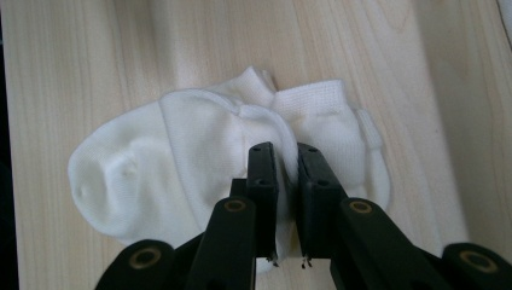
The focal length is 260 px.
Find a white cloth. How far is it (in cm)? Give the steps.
Pixel: (155, 166)
Endpoints: (87, 220), (374, 129)
Size in the image = √((374 − 87)² + (220 − 129)²) = 301 px
Actual size ≈ 15.2 cm
Distance = focal length × actual size ÷ size in the image = 260 × 15.2 ÷ 301 = 13.1 cm
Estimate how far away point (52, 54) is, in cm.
16.7
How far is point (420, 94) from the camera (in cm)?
12.6
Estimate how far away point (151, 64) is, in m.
0.154
